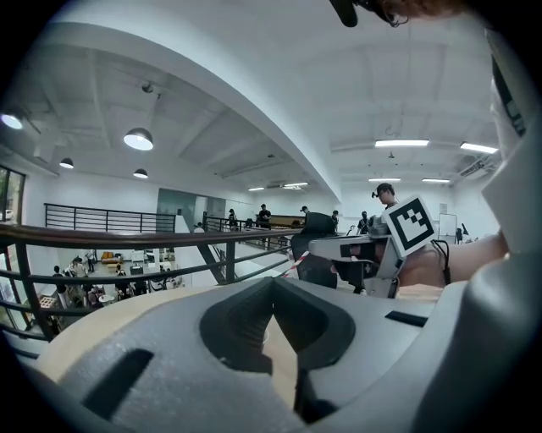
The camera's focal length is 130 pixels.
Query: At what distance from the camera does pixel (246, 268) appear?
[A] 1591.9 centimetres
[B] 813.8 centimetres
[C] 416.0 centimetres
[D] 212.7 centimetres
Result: C
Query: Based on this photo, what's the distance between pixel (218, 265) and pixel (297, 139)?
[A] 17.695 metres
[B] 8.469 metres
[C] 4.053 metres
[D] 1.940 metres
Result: D
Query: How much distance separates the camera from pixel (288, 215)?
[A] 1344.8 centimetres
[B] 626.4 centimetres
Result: B
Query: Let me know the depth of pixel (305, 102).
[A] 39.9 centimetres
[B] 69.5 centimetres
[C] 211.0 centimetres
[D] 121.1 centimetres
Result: C
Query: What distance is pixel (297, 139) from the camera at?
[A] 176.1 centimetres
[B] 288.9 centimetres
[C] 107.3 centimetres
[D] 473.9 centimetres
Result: A
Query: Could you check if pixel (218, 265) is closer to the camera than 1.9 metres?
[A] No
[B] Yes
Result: B
